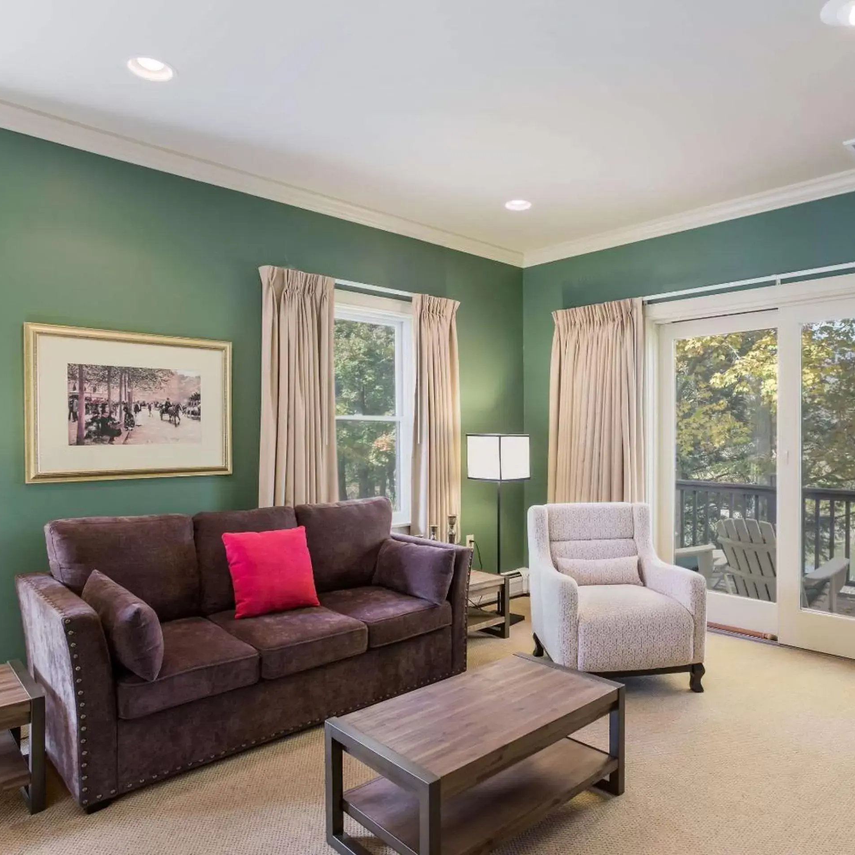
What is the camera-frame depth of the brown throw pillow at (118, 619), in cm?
227.0
